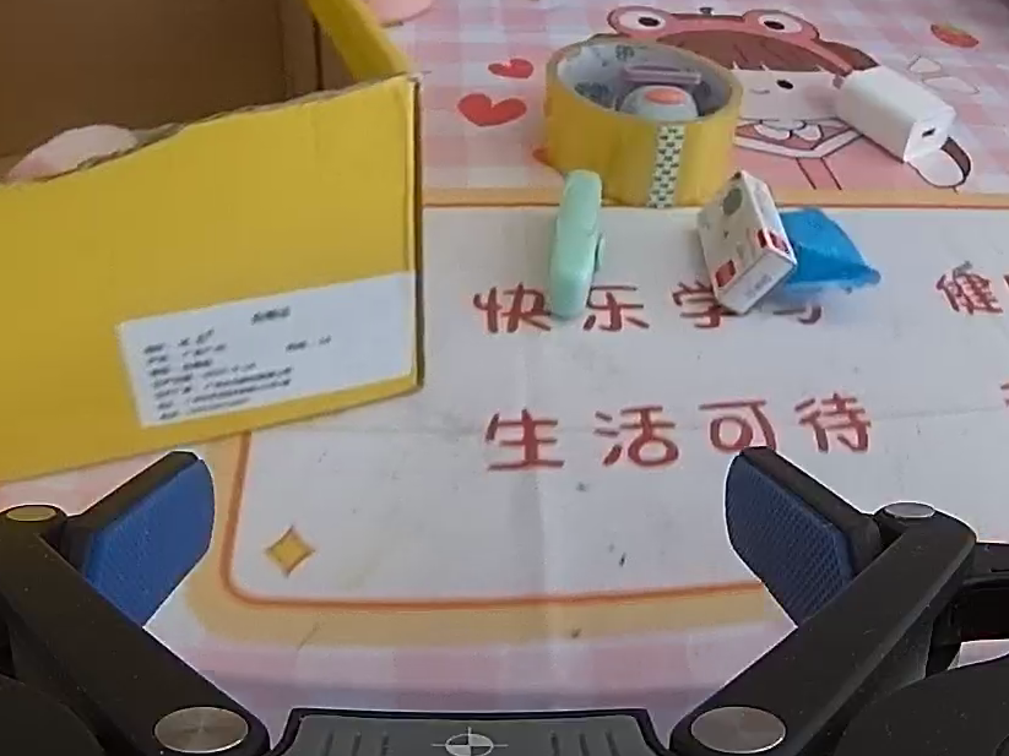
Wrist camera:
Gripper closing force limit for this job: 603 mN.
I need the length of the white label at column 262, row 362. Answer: 8.9cm
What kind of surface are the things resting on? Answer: They are on a pink and white checked mat with cartoon pictures and red Chinese writing.
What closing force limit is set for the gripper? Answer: 603 mN
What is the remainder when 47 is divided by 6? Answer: The remainder is 5.
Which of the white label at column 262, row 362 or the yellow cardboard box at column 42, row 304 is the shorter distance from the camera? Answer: the yellow cardboard box
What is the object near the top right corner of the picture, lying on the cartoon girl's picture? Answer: It is a small white block-shaped object that looks like a charger plug.
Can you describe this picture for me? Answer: A gripper with two blue-padded fingers faces several small items, a roll of tape and an open carton on a colourful printed mat.
